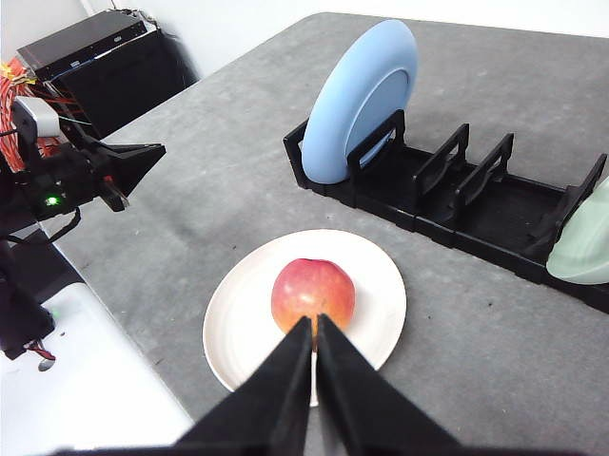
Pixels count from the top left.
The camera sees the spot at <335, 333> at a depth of 11.0 cm.
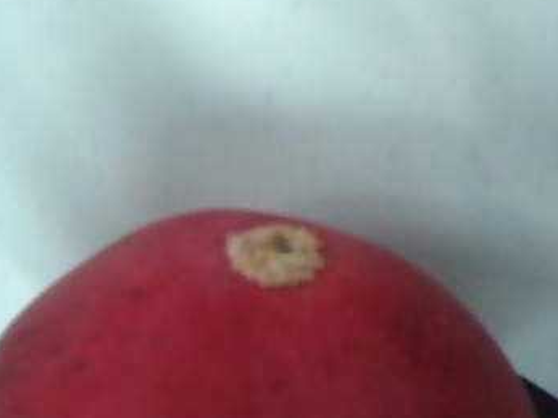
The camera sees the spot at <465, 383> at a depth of 7.7 cm.
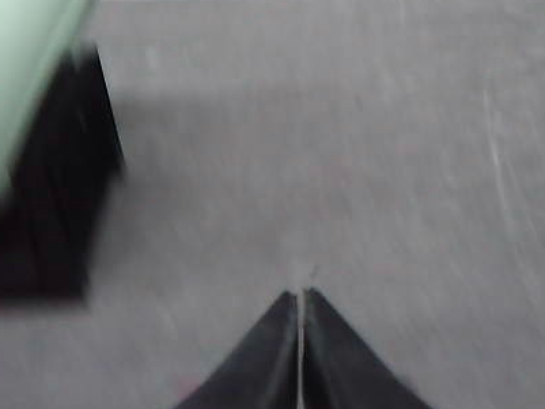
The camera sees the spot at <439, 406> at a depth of 24.3 cm.
